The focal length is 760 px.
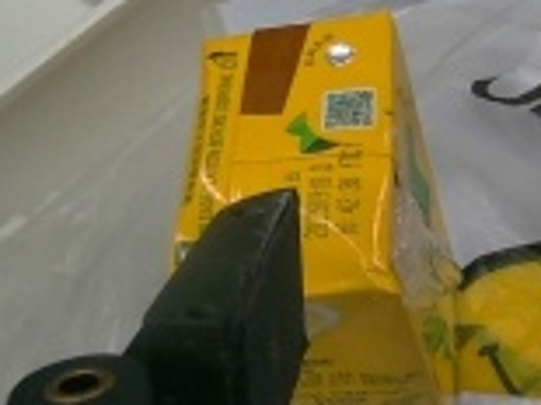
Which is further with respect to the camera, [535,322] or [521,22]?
[535,322]

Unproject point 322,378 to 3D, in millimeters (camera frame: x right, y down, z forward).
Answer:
(11, 35, 152)

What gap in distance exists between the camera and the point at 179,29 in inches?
9.70

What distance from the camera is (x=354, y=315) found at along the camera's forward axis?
130 mm

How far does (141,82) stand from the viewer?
24.8cm

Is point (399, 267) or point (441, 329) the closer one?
point (399, 267)

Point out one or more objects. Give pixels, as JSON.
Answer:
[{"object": "small yellow drink carton", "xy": [305, 239]}]

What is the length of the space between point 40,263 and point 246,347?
14.7 centimetres

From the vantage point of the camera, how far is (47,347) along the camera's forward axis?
0.726ft

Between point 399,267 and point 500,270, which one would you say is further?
point 500,270

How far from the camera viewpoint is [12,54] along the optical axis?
35.1 centimetres

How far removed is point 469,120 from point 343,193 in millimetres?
139

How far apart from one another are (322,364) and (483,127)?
0.449 feet

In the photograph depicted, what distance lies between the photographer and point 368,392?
158mm

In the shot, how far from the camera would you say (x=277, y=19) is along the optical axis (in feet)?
1.057

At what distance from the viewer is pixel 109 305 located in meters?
0.232

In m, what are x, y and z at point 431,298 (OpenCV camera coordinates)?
(0.035, 0.021, 0.162)

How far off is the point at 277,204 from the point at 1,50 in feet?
0.935
